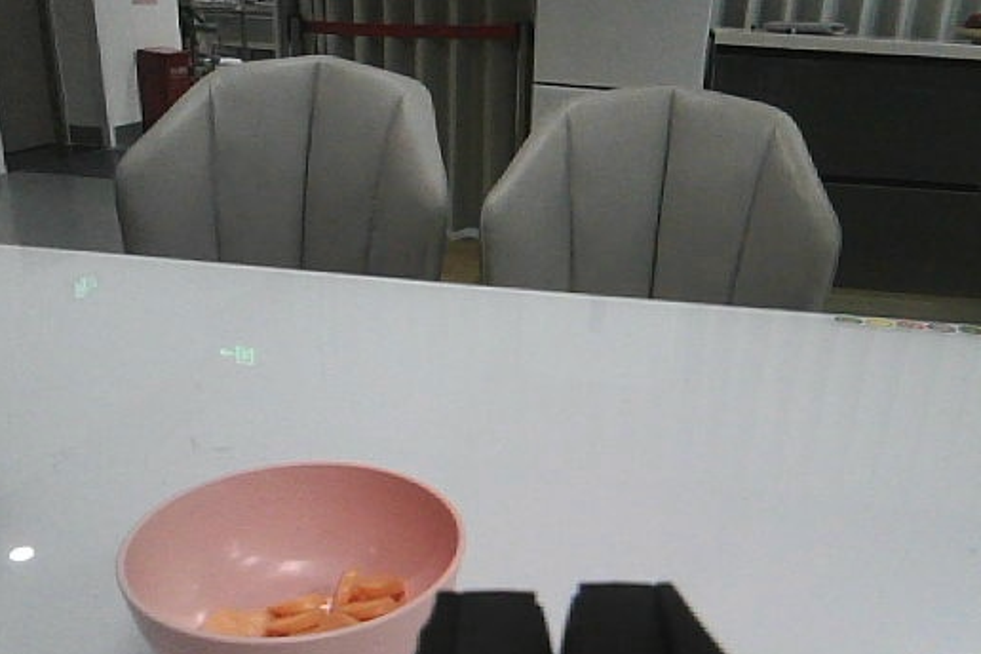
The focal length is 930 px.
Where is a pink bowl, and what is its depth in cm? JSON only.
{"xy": [263, 537], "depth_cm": 42.7}
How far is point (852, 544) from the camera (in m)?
0.514
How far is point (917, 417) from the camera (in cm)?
68.1
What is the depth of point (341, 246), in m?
1.389
